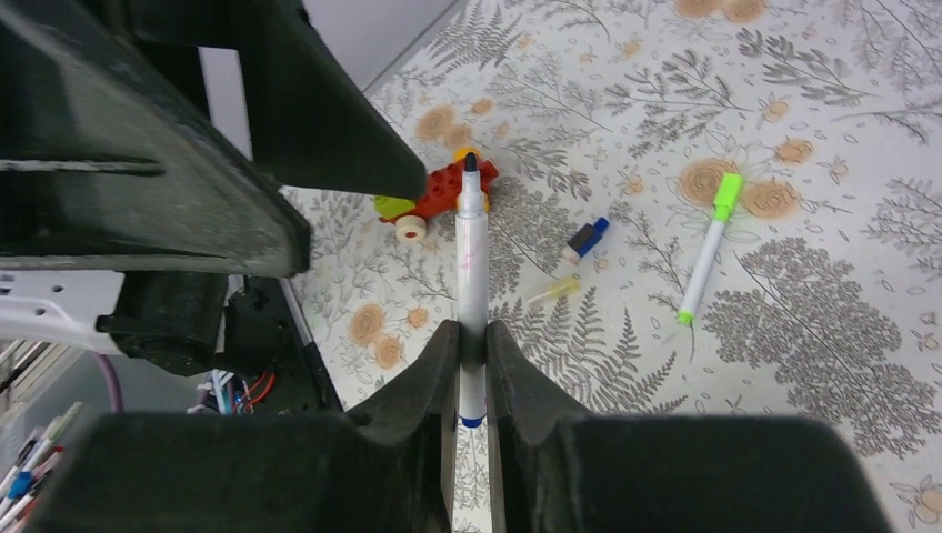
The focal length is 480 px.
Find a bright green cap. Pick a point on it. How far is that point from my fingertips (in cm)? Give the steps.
Where the fingertips would meet: at (472, 331), depth: about 14.9 cm
Bright green cap: at (731, 185), depth: about 31.7 cm
Forward = object depth - fingertip depth = 31.7 - 14.9 = 16.8 cm
Right of the fingertips: about 17.1 cm
Down from the fingertips: about -7.5 cm
Distance = sqrt(forward^2 + right^2 + down^2) = sqrt(16.8^2 + 17.1^2 + (-7.5)^2) = 25.1 cm
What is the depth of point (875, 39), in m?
0.324
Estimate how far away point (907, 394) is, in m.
0.246
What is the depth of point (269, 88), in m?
0.172
